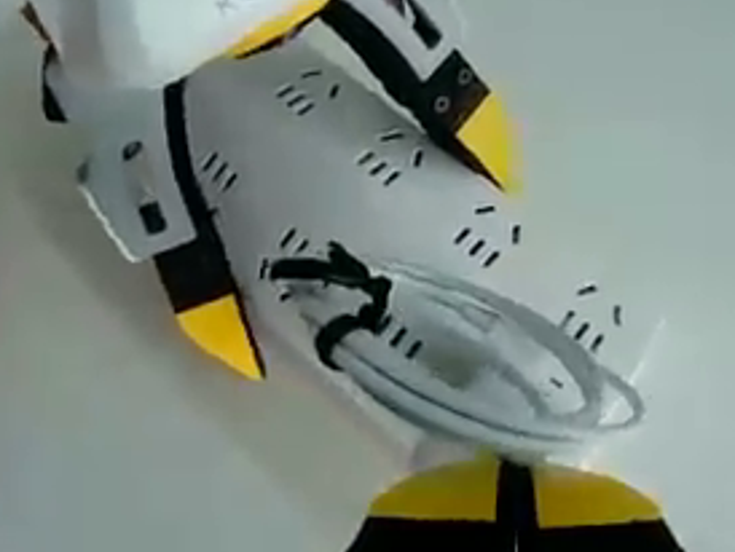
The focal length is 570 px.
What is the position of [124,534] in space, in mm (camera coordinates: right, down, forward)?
(-108, 108, 205)

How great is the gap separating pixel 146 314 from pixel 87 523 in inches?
3.82

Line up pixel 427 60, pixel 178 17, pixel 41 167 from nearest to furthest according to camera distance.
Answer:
pixel 178 17, pixel 427 60, pixel 41 167

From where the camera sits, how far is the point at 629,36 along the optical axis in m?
0.23

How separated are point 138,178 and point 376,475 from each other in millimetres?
130

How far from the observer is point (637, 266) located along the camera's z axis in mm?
208

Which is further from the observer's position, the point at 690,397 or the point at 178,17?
the point at 690,397

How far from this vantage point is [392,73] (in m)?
0.17

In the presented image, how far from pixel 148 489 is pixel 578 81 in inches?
10.10

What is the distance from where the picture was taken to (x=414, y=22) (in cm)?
15.8

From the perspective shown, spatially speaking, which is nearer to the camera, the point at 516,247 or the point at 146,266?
the point at 516,247

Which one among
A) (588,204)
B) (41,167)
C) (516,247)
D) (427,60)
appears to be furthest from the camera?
(41,167)

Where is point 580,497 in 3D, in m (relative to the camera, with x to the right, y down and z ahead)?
(0.035, 0.040, 0.090)

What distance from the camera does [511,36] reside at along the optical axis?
0.791ft

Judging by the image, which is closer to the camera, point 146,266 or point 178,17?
point 178,17

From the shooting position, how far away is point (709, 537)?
0.18 metres

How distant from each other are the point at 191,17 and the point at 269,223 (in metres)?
0.13

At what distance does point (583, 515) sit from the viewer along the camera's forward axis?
3.33 inches

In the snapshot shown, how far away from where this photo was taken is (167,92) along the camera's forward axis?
5.41 inches

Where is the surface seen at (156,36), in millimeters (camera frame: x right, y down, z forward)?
(-32, -32, 72)

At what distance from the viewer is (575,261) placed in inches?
7.36

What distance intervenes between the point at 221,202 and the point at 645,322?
0.16 metres

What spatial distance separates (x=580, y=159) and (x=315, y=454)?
0.528ft
